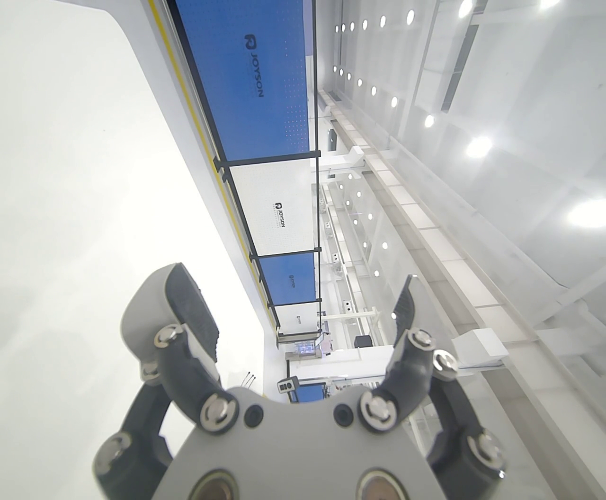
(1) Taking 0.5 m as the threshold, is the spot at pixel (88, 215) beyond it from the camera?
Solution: Nope.
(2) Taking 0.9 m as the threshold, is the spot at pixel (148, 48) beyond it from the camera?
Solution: Yep.
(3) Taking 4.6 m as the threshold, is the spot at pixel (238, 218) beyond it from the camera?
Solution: Nope.
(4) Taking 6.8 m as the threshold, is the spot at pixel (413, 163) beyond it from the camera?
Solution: Nope.
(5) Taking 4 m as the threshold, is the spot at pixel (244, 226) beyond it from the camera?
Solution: Nope.
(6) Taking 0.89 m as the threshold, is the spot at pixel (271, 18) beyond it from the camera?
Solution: Yep.
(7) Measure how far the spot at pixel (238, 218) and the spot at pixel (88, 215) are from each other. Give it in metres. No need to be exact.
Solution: 2.2 m.
